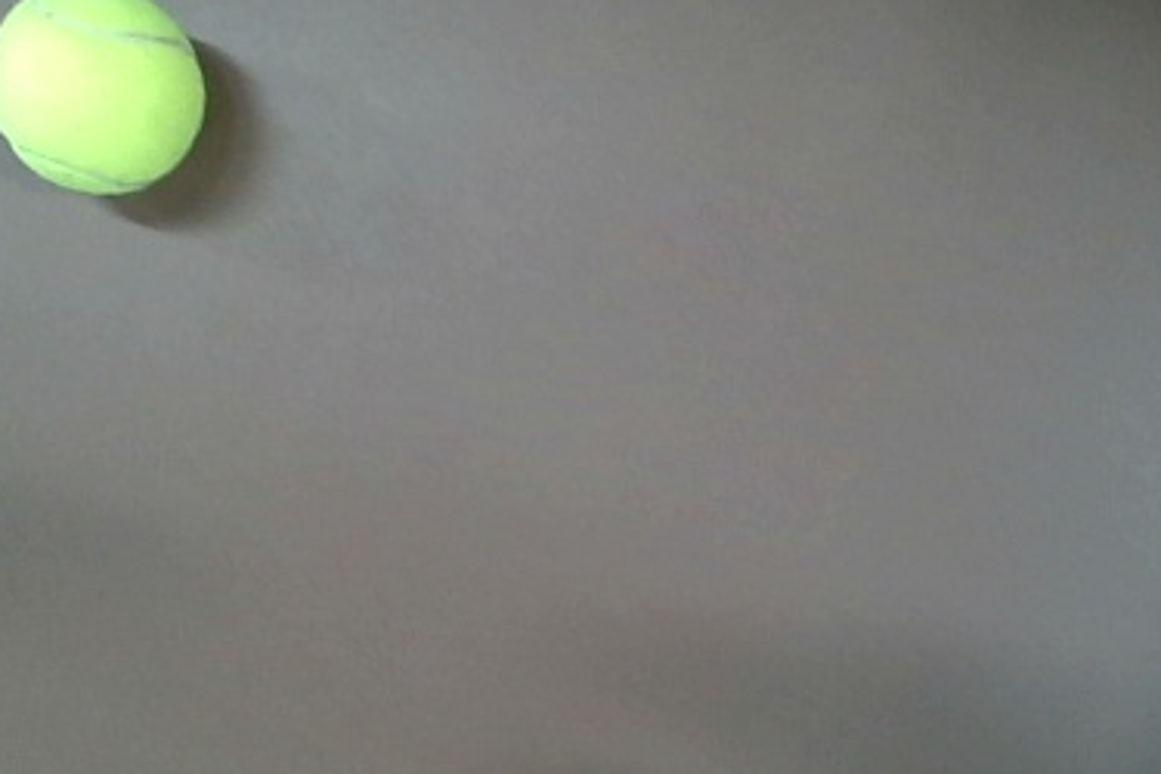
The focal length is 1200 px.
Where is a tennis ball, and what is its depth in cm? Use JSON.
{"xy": [94, 75], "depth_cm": 36.2}
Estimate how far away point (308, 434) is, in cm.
41.8
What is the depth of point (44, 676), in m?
0.427
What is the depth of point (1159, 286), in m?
0.400
